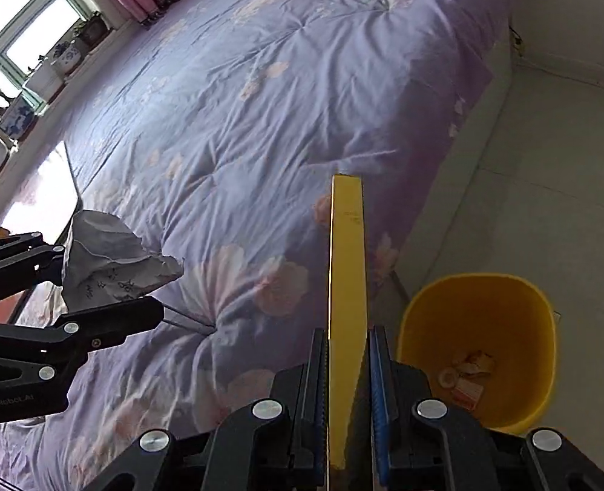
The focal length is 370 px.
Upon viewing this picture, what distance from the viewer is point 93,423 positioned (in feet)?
1.66

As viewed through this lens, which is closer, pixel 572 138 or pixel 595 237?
pixel 595 237

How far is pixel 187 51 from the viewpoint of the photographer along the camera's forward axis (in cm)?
123.3

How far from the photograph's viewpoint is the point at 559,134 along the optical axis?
887 millimetres

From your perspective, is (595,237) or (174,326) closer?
(174,326)

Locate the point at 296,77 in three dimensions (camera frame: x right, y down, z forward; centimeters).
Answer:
(-2.0, -34.7, 71.8)

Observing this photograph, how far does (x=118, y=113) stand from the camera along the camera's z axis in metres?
1.22

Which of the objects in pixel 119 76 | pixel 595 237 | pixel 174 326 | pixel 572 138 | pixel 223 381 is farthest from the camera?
pixel 119 76

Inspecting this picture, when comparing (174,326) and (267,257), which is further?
(174,326)

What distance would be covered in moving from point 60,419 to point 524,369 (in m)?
0.86

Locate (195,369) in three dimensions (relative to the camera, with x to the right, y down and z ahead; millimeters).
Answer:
(-145, 163, 464)

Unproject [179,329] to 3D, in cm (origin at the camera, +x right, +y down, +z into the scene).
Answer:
(-18.4, 12.3, 52.4)

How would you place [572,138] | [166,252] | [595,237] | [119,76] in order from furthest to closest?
1. [119,76]
2. [572,138]
3. [595,237]
4. [166,252]

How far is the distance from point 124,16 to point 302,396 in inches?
92.64

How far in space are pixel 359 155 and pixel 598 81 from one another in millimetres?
1069

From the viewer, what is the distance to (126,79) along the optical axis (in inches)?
57.00

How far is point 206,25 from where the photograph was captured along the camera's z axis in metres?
1.31

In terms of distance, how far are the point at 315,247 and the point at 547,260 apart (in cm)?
63.9

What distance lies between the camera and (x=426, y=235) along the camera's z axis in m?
0.81

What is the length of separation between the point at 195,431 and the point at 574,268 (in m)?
0.86

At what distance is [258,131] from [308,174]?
0.662 ft

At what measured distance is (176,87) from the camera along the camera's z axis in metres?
1.03

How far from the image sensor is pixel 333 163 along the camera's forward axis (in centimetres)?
53.5
